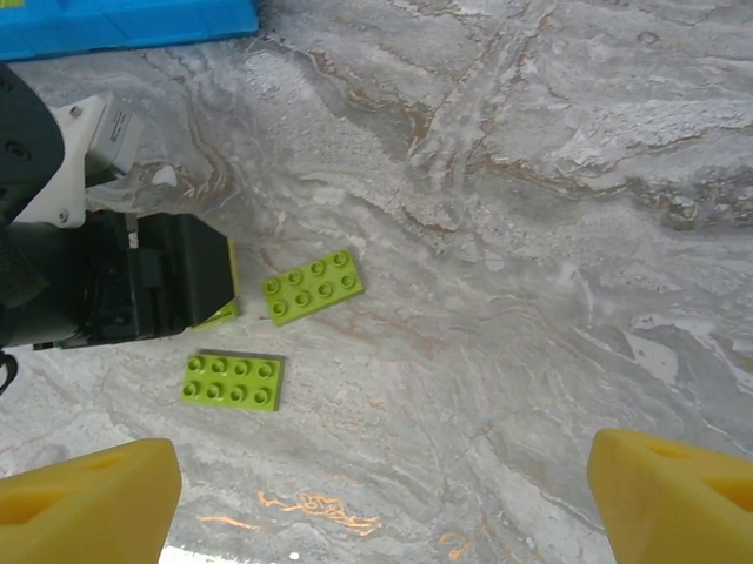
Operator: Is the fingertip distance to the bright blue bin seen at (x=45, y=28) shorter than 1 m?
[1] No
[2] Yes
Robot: 2
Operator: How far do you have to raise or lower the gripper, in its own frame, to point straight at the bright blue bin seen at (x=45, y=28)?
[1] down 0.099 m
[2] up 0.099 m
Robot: 2
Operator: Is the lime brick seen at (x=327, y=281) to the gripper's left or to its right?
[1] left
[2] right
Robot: 1
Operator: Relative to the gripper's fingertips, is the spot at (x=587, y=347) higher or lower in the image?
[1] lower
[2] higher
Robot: 2
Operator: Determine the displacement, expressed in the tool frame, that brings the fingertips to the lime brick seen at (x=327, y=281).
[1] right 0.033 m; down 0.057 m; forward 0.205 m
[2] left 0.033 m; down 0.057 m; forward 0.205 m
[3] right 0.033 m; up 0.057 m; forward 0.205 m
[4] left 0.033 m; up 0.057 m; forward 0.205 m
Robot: 2
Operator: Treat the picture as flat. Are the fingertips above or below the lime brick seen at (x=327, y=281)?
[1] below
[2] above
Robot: 1
